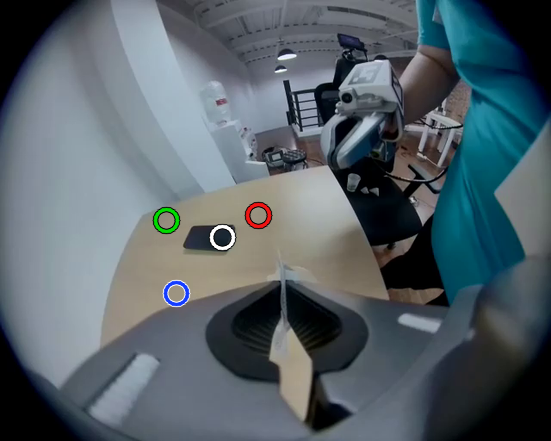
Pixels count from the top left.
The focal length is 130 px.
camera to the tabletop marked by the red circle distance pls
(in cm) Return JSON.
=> {"value_cm": 33.0}
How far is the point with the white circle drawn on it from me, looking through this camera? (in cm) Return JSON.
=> {"value_cm": 30.2}
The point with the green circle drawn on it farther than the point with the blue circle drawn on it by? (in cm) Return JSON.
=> {"value_cm": 19.5}
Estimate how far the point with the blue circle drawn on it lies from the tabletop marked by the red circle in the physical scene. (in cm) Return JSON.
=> {"value_cm": 27.7}
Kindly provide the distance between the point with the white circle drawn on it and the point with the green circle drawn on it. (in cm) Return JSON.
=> {"value_cm": 33.5}
